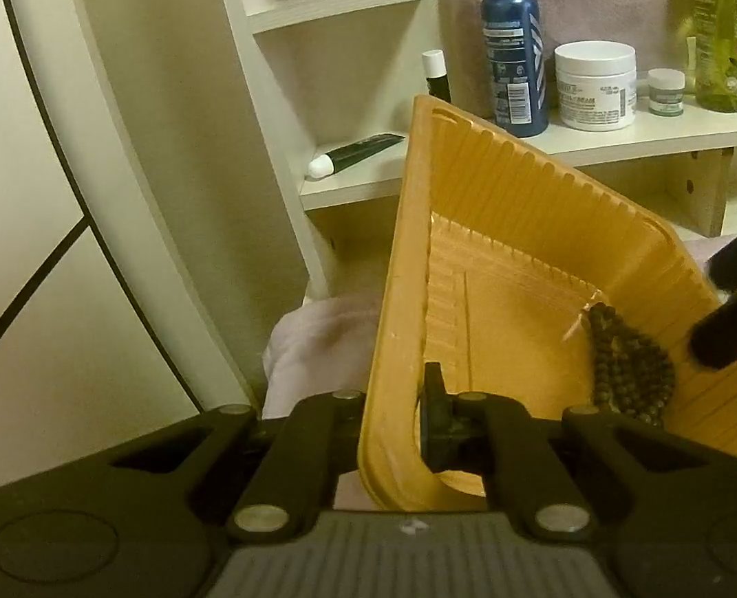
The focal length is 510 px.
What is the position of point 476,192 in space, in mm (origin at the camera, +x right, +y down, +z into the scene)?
(65, -65, 303)

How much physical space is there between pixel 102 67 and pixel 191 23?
84mm

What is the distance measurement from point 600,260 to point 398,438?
11.10 inches

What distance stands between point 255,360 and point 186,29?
381mm

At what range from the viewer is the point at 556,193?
0.996 feet

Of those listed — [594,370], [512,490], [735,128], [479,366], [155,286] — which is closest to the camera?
[512,490]

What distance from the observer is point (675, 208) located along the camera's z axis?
41.1 cm

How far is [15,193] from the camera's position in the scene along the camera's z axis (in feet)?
1.097

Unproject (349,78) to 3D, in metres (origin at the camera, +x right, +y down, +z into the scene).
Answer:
(-0.017, -0.177, 0.390)

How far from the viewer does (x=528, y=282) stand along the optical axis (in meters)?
0.309

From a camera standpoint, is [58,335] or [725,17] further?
[58,335]

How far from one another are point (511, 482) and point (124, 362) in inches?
18.69

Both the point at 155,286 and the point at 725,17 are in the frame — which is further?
the point at 155,286

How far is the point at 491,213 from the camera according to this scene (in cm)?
31.2

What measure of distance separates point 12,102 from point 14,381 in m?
0.218

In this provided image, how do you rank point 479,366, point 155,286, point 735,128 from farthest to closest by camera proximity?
point 155,286 → point 735,128 → point 479,366

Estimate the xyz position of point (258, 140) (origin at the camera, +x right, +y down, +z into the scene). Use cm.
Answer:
(-9.8, -13.6, 42.9)

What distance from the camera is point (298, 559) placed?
5.5 centimetres

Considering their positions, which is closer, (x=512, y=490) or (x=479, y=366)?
(x=512, y=490)

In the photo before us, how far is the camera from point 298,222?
0.370 metres

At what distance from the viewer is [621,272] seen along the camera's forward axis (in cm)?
32.8

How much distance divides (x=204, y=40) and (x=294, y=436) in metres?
0.389

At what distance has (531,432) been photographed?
8.6cm
